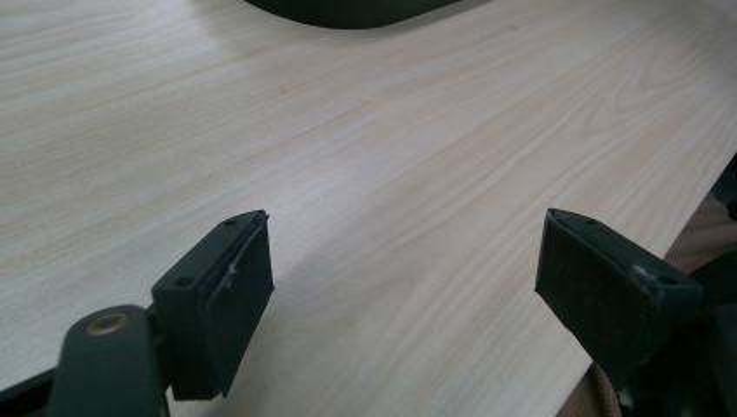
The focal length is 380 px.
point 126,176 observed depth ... 130 mm.
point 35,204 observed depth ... 119 mm.
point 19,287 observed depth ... 109 mm.
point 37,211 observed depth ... 118 mm.
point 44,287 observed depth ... 110 mm.
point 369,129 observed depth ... 169 mm.
